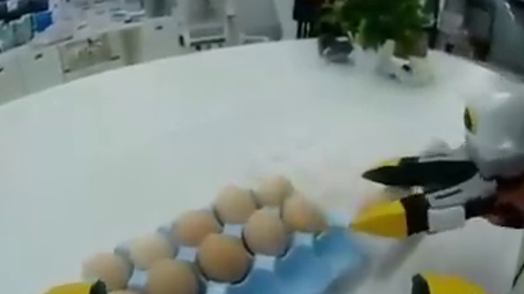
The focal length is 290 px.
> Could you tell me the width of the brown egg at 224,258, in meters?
0.045
